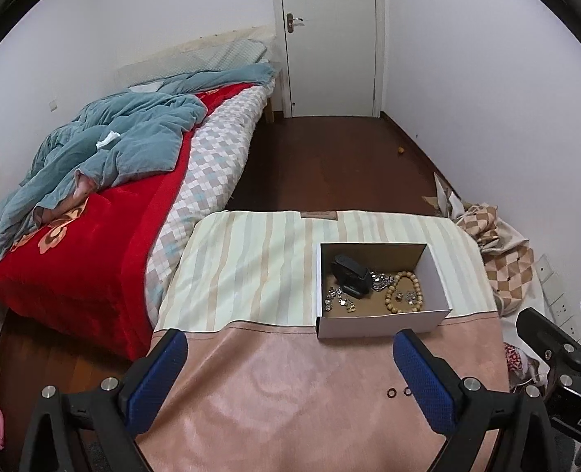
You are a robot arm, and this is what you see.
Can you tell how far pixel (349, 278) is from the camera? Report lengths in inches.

Approx. 14.1 inches.

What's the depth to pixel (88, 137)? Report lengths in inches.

Approx. 26.3 inches.

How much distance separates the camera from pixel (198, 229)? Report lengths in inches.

Approx. 19.5 inches.

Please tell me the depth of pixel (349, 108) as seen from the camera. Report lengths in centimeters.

Approx. 213.1 centimeters.

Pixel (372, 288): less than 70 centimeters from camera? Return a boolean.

True

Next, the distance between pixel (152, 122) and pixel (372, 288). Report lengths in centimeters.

Approx. 77.6 centimeters.

